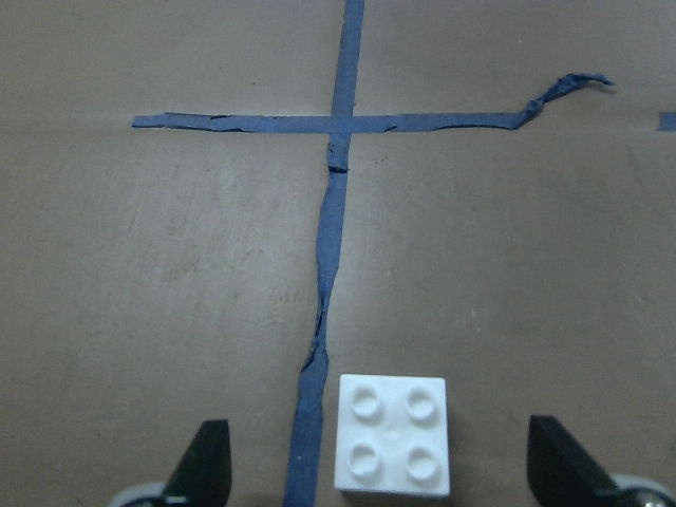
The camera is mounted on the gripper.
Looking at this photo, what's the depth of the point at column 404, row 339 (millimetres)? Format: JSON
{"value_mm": 176}
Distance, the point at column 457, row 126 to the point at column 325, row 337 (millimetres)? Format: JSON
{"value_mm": 111}
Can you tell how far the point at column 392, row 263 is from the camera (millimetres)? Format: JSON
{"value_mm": 191}
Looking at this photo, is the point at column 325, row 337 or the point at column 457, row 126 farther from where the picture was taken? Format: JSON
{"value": "point at column 457, row 126"}
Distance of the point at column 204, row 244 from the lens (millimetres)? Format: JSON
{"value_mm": 205}
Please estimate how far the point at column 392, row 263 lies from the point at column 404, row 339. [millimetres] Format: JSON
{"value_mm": 31}
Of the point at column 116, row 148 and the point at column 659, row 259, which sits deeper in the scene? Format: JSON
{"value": "point at column 116, row 148"}
